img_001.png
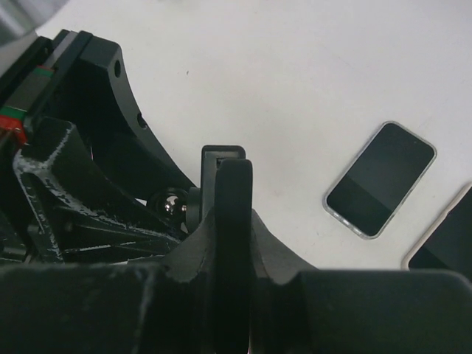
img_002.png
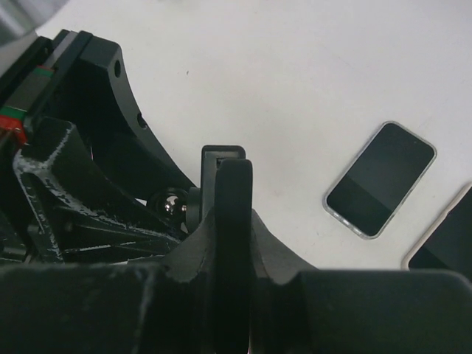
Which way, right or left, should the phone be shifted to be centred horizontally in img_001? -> Left.
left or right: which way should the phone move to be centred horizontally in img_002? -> Left.
